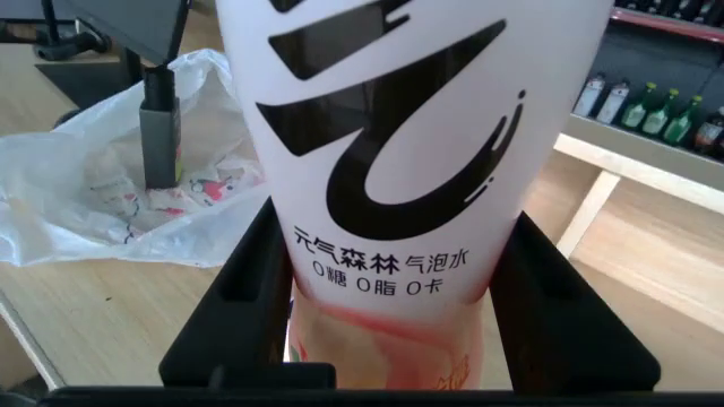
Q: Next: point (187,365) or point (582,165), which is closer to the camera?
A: Point (187,365)
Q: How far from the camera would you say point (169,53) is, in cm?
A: 50.1 cm
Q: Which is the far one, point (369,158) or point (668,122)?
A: Point (668,122)
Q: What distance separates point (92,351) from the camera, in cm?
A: 26.9 cm
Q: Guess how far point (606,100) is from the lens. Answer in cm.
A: 166.5 cm
